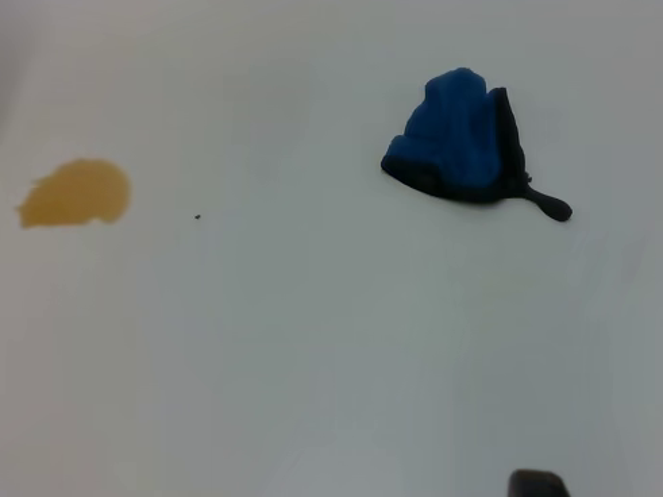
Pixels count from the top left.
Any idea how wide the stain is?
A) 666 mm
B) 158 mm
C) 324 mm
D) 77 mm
D)
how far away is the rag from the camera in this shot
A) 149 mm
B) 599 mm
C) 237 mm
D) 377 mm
B)
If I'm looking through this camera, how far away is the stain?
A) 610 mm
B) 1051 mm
A)
